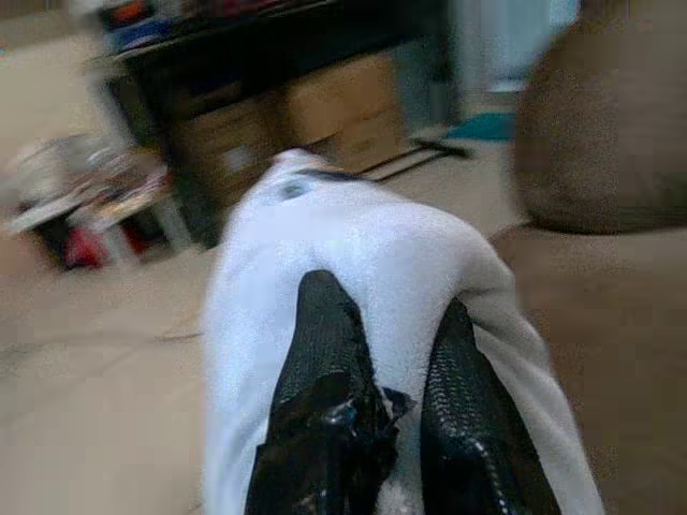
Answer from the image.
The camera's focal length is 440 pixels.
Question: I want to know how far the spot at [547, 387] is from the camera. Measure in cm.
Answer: 11.0 cm

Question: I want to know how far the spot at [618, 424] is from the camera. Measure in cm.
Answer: 31.7 cm

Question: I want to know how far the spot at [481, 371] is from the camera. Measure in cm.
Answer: 6.3 cm

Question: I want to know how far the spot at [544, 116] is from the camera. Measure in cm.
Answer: 52.6 cm

